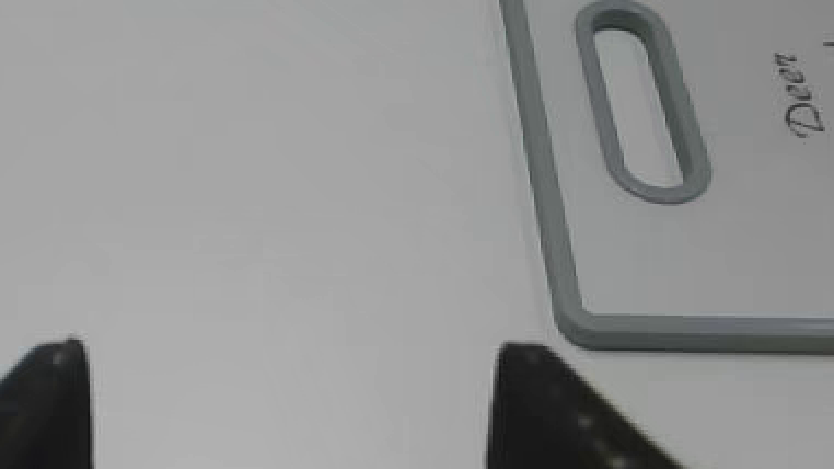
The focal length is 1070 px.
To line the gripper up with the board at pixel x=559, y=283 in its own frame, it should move 10 centimetres to the right and 12 centimetres down.
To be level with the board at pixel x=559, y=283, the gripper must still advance 25 centimetres.
